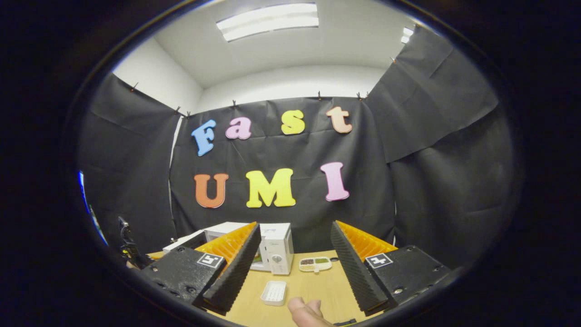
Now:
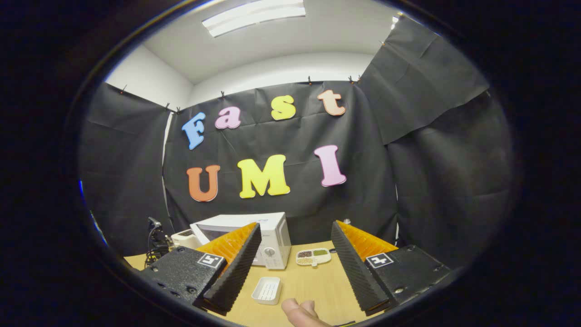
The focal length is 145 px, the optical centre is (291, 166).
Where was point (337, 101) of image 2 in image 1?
[345, 118]
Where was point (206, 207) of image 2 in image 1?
[212, 213]
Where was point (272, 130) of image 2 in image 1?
[281, 143]
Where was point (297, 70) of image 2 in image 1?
[308, 82]
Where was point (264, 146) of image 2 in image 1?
[273, 159]
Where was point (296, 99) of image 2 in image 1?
[306, 114]
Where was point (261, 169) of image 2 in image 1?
[269, 181]
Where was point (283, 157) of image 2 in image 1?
[290, 171]
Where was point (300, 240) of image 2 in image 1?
[303, 249]
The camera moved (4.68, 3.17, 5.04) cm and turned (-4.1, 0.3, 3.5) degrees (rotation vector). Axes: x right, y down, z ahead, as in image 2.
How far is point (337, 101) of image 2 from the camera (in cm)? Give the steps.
In image 1: (345, 118)
Lens distortion: too large to triangulate
Depth ≈ 98.4 cm
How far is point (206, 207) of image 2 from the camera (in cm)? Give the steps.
In image 1: (212, 213)
Lens distortion: too large to triangulate
Depth ≈ 89.3 cm
